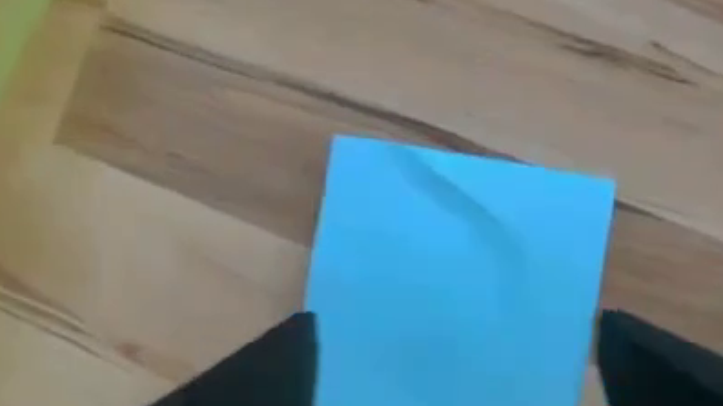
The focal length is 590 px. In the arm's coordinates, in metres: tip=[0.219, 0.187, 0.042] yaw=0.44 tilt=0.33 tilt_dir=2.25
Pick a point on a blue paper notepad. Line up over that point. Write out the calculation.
Blue paper notepad: pixel (458, 261)
Where the gripper would land: (466, 296)
Error right in the picture ≈ -0.003 m
Error up in the picture ≈ 0.009 m
Picture right, in the arm's axes = (cos(yaw), sin(yaw)) = (cos(0.44), sin(0.44)) = (0.905, 0.426)
Picture up, in the arm's axes = (-sin(yaw), cos(yaw)) = (-0.426, 0.905)
Move = error right × picture right + error up × picture up = -0.003 × (0.905, 0.426) + 0.009 × (-0.426, 0.905) = (-0.007, 0.007) m
New position = tip + move = (0.219, 0.187) + (-0.007, 0.007) = (0.212, 0.194) m
Length of the move = √((-0.007)² + 0.007²) = 0.010 m
Already lined up (within 0.02 m)? 0.010 < 0.02, so yes
